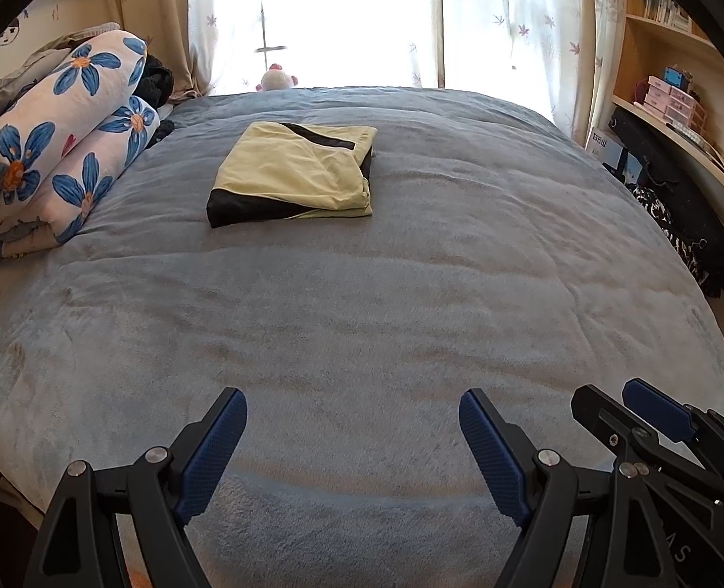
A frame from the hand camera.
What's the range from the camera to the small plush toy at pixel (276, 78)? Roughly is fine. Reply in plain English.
Relative to the camera, the small plush toy at pixel (276, 78) sits at a depth of 109 centimeters.

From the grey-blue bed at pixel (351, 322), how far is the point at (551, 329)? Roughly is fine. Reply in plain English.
The actual distance between the grey-blue bed at pixel (351, 322) and the point at (551, 329) is close to 24 centimeters.

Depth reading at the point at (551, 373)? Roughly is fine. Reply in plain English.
The camera is separated from the point at (551, 373) by 29 centimeters.

